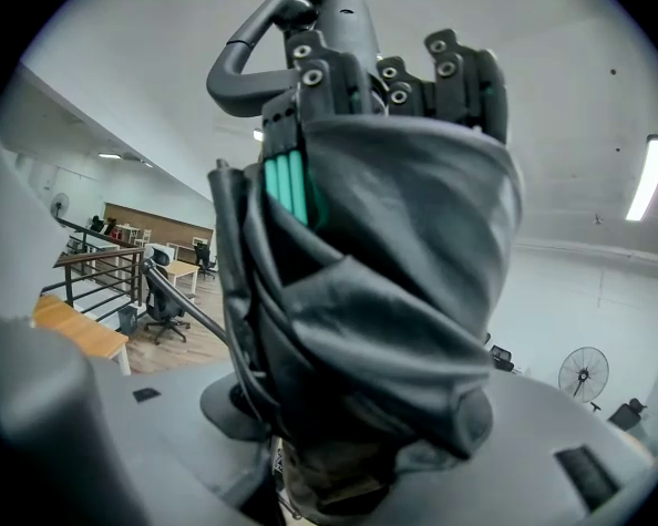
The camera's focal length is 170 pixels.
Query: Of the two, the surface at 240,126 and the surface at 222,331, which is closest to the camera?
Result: the surface at 222,331
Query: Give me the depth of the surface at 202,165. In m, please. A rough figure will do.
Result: approximately 2.8 m
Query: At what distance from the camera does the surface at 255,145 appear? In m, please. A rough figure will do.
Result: approximately 3.1 m
